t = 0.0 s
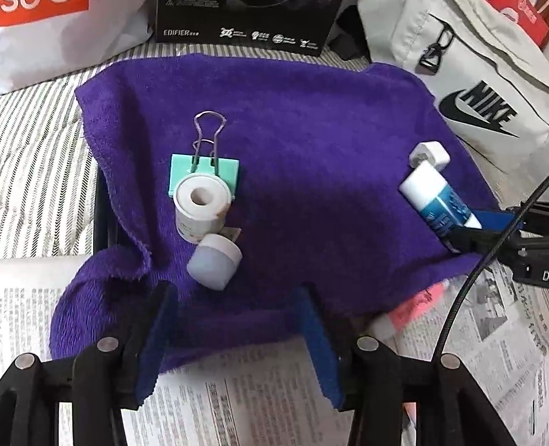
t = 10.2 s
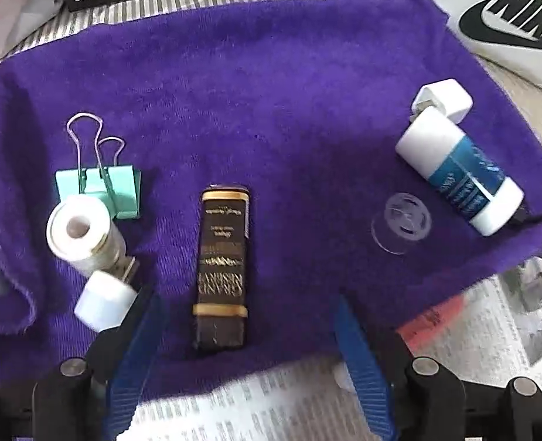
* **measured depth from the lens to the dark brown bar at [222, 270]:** 0.154 meters
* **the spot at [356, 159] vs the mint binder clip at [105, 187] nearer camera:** the mint binder clip at [105, 187]
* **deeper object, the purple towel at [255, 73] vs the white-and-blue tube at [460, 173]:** the purple towel
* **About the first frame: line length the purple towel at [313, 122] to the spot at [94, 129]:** 0.181 meters
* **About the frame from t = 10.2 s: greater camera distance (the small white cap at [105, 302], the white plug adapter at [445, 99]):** the white plug adapter
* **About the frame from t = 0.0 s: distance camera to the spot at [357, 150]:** 0.246 meters
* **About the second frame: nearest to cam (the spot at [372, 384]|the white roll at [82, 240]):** the spot at [372, 384]
